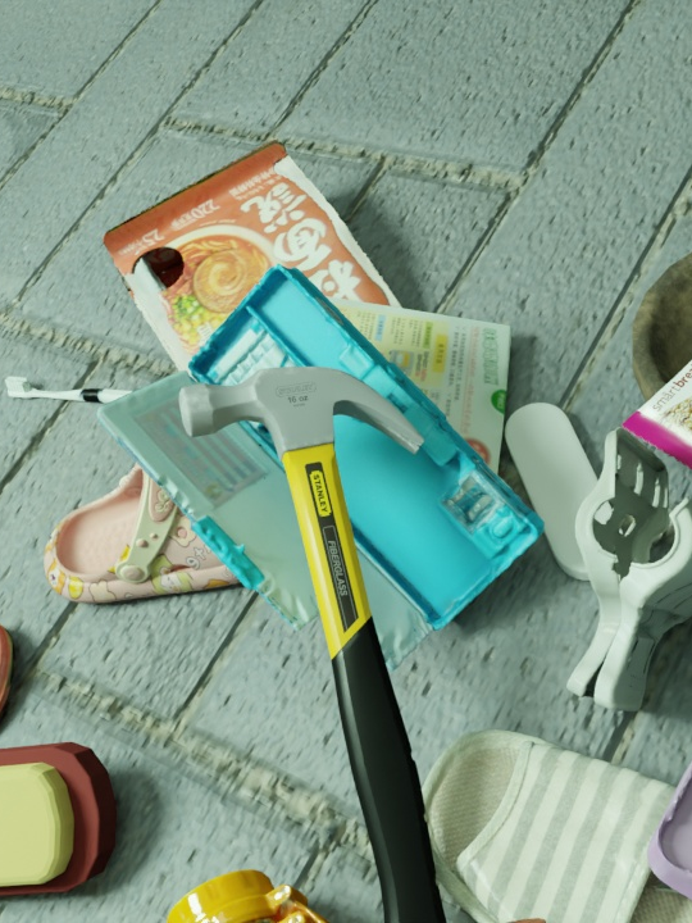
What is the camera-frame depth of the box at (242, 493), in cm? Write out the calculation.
Edges: (205, 343), (456, 618)
True size across the line of sight ≈ 22.2 cm
Size in pixels = √((456 − 205)² + (618 − 343)²) = 372 px
Focal length ≈ 1180 px
Distance from the camera = focal length × true size / size in pixels = 1180 × 22.2 / 372 = 70.4 cm
